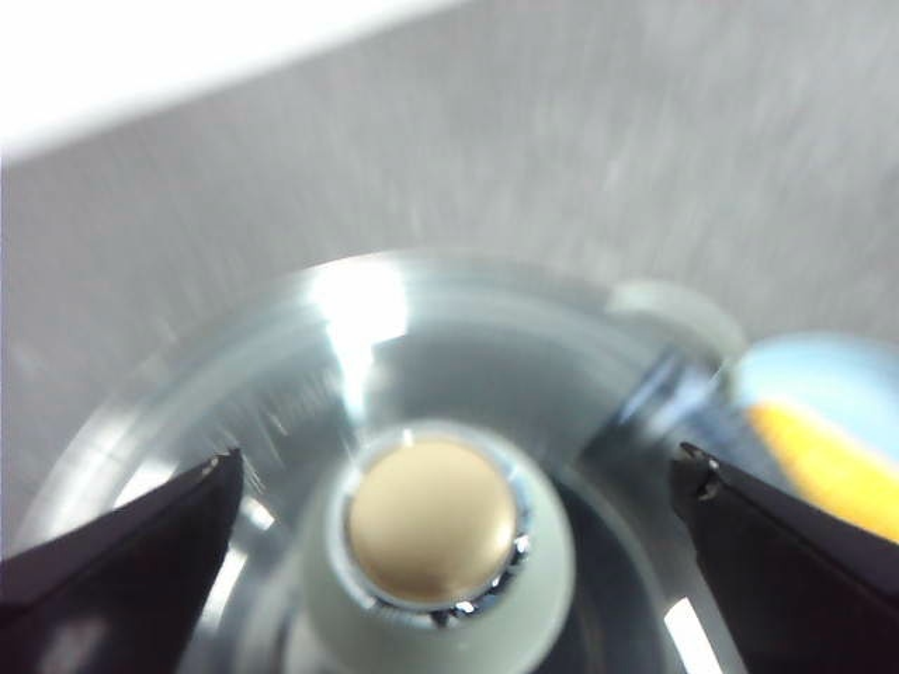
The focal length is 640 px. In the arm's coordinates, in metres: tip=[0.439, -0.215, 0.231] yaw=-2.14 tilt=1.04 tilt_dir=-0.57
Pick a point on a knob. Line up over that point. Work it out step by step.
Knob: at (436, 539)
Going straight down, the gripper lands at: (461, 505)
Offset right in the image ≈ -0.006 m
Offset up in the image ≈ -0.007 m
Image right, in the arm's axes = (cos(yaw), sin(yaw)) = (cos(-2.14), sin(-2.14)) = (-0.539, -0.842)
Image up, in the arm's axes = (-sin(yaw), cos(yaw)) = (0.842, -0.539)
Move = offset right · image right + offset up · image up = -0.006 · (-0.539, -0.842) + (-0.007) · (0.842, -0.539) = (-0.003, 0.009) m
Target = tip + move = (0.439, -0.215) + (-0.003, 0.009) = (0.436, -0.206) m
Length of the move = √((-0.003)² + 0.009²) = 0.009 m
Lined up to begin with (within 0.02 m)? 0.009 < 0.02, so yes
